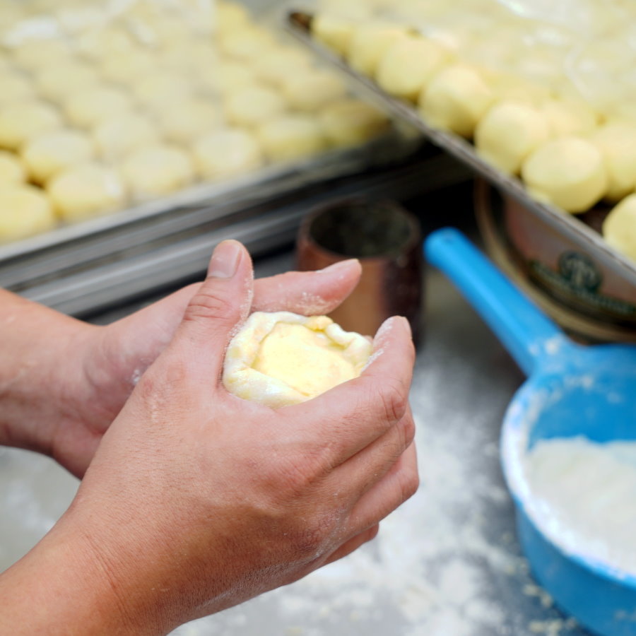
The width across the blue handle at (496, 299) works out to 26 millimetres.
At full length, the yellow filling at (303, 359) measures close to 45 millimetres.
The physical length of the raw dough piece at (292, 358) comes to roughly 65 millimetres.
